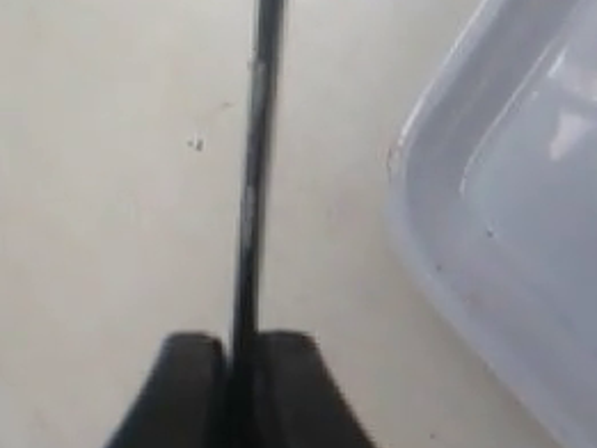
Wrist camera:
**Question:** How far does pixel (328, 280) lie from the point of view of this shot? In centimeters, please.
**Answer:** about 30.0 centimeters

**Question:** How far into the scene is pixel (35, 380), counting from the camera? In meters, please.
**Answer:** about 0.389 meters

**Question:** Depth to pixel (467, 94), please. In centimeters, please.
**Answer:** about 26.0 centimeters

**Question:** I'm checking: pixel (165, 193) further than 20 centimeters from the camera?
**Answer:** yes

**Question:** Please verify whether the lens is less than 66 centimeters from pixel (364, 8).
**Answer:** yes

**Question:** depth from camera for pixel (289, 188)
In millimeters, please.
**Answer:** about 308 millimeters

